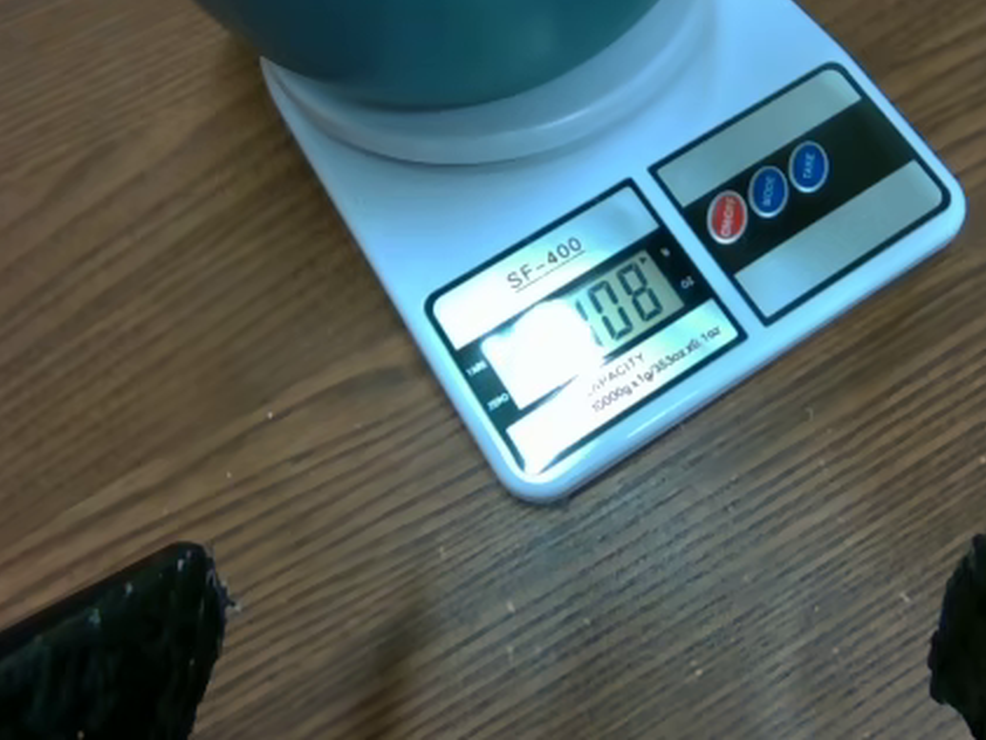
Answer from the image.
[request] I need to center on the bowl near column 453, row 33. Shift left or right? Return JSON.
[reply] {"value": "left"}
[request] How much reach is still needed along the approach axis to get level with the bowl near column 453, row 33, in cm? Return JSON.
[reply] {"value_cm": 9.9}
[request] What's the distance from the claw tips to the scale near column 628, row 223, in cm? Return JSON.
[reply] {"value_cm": 13.1}
